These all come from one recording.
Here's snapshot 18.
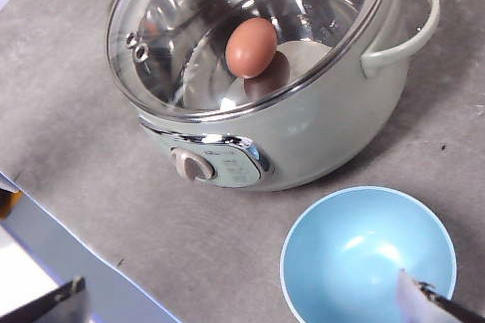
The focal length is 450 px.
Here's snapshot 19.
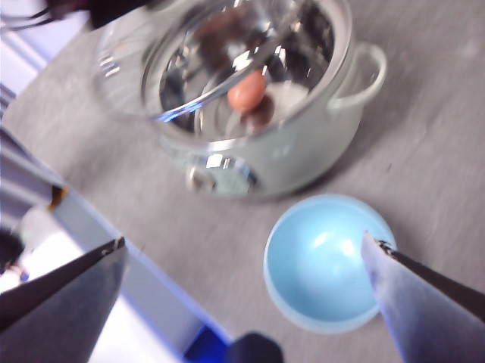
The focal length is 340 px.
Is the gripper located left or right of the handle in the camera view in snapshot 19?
left
